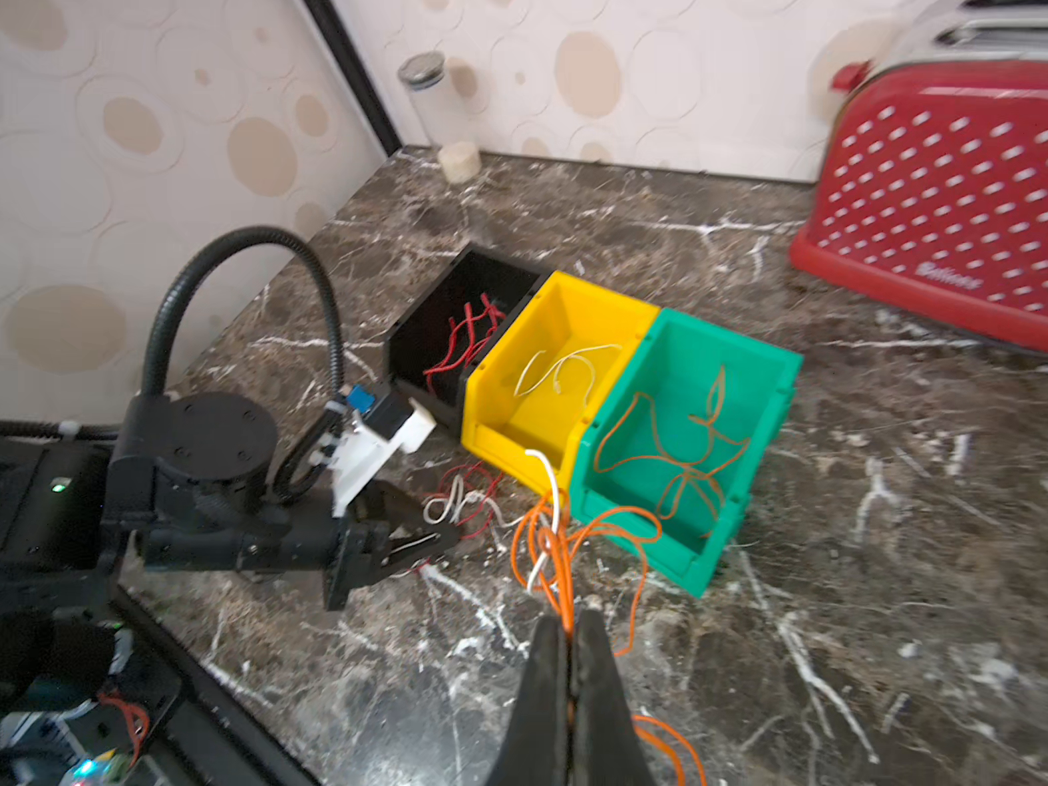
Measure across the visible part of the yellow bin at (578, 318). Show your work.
Physical span ~ 18.2 cm
Edge pixels: (499, 467), (595, 285)
Apparent span = sqrt((595 - 499)**2 + (467 - 285)**2) = 206 px
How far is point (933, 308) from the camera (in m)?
0.401
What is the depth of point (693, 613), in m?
0.338
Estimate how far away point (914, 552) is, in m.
0.329
